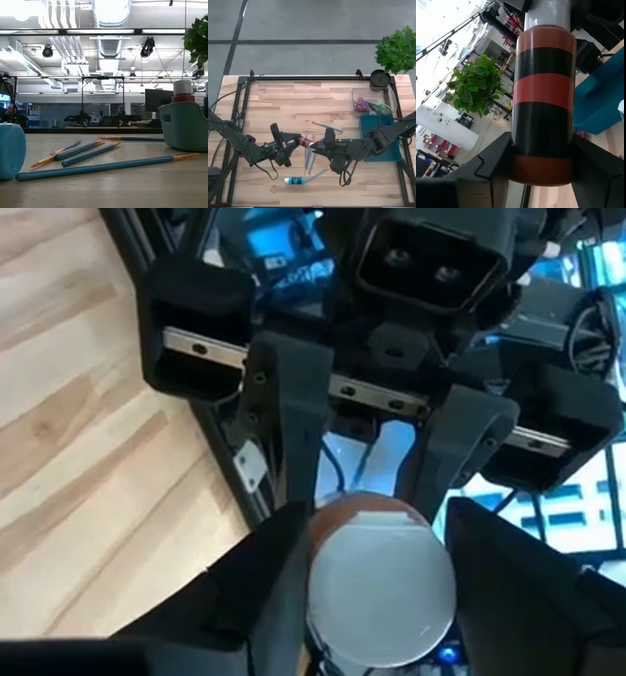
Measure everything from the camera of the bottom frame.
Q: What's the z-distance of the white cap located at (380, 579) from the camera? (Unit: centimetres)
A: 9.3 cm.
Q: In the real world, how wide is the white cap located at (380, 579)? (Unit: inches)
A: 1.0 in.
